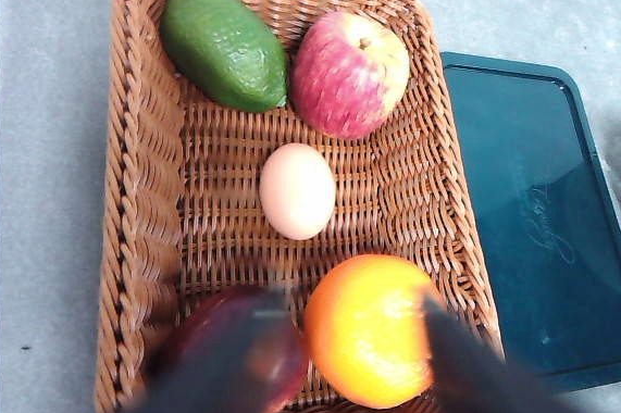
<question>Were the photo printed and hung upside down on a wall, which of the orange fruit at (x=365, y=334) or the egg at (x=297, y=184) would be seen nearer the ceiling?</question>
<answer>the orange fruit</answer>
<question>Putting the orange fruit at (x=365, y=334) and the green fruit at (x=218, y=42) in a lunchbox without changing their sideways order in the image, on which side does the orange fruit at (x=365, y=334) end up: left or right?</question>
<answer>right</answer>
<question>If every pixel's y is replaced by the image height minus y, which side of the apple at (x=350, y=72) does the green fruit at (x=218, y=42) land on, right or left?</question>
<answer>left</answer>
